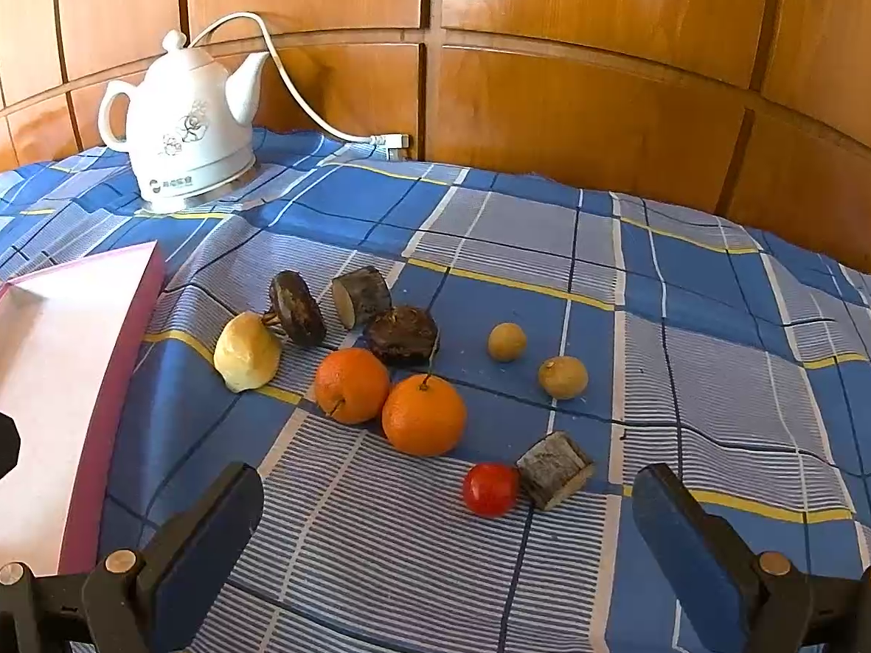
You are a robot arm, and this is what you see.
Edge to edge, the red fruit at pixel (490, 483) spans 25 mm.
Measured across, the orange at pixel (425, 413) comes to 41 mm.
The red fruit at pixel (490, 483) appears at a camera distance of 195 mm.
